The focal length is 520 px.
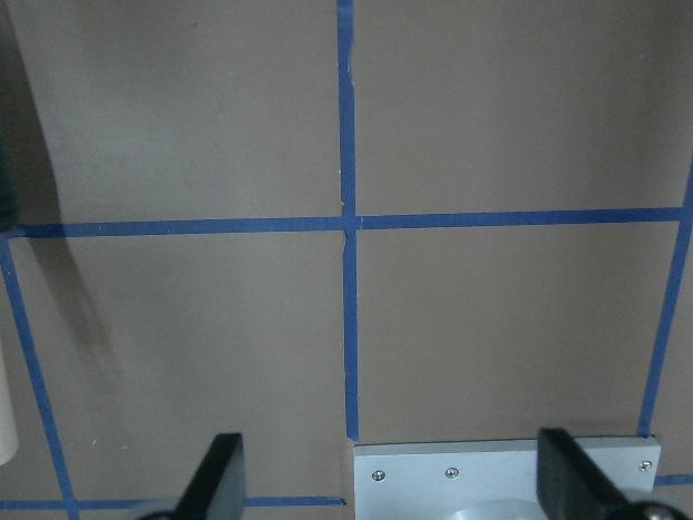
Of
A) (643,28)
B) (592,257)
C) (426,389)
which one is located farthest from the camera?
(426,389)

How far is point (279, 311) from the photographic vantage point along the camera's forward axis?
384mm

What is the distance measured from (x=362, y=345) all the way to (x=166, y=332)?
0.486 ft

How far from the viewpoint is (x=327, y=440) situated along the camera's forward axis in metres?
0.42

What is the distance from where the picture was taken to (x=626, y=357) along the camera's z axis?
40.1 centimetres

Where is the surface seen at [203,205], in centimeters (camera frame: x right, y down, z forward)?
(-9.8, -3.8, 35.6)

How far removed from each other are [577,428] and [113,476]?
0.39 m

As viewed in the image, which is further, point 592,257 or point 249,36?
point 592,257

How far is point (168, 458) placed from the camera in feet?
1.41

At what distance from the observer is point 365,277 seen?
0.38 metres

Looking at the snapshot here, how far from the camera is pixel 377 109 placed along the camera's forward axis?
1.098ft

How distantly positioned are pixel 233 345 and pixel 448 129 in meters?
0.22

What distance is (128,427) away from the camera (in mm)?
419

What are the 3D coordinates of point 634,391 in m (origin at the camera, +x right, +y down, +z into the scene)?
(0.230, 0.105, 0.412)

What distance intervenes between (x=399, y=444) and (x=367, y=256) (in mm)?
168

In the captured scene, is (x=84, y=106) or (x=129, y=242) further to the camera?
(x=129, y=242)

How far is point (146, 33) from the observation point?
31.8 cm

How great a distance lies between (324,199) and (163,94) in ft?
0.41

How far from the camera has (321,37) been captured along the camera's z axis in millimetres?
320

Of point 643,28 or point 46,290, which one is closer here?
point 643,28

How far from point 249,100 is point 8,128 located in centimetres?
15.9

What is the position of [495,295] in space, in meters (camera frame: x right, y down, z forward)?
(0.110, 0.026, 0.382)

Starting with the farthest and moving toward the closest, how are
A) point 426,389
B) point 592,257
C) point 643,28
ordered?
point 426,389 → point 592,257 → point 643,28
